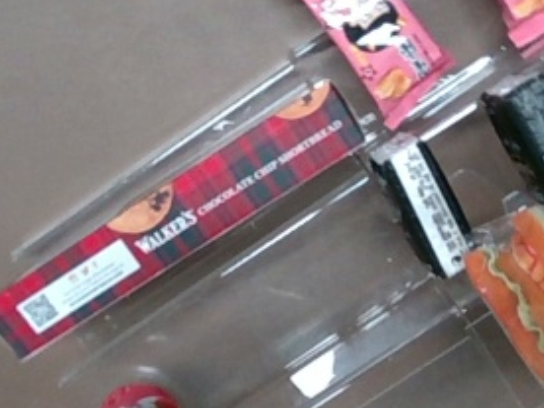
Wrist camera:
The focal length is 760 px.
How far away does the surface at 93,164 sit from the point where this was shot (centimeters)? 54.3
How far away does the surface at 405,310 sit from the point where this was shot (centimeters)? 54.6
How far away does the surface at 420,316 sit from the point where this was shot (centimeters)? 54.2
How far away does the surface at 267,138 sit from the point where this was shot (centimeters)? 42.3
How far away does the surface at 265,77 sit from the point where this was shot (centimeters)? 53.0
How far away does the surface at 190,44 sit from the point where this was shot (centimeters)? 52.9
